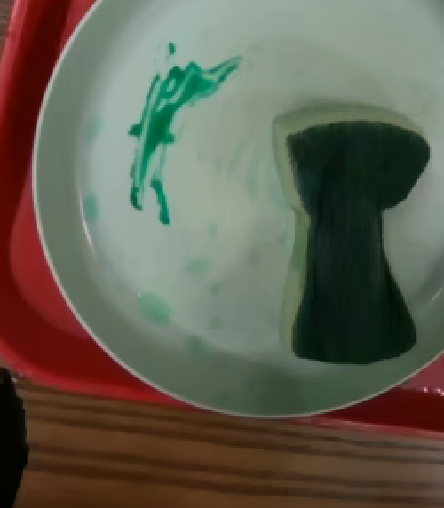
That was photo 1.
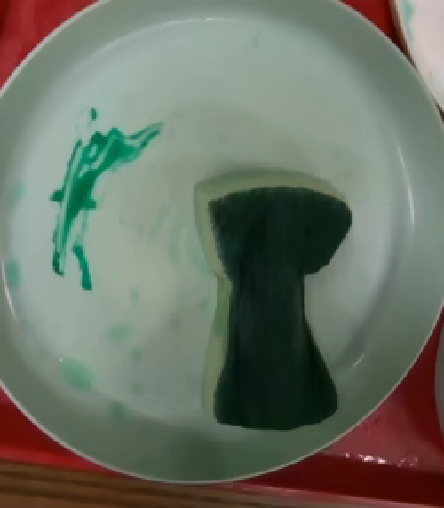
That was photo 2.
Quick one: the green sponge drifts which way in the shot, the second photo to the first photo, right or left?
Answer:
right
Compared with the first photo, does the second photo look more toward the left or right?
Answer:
right
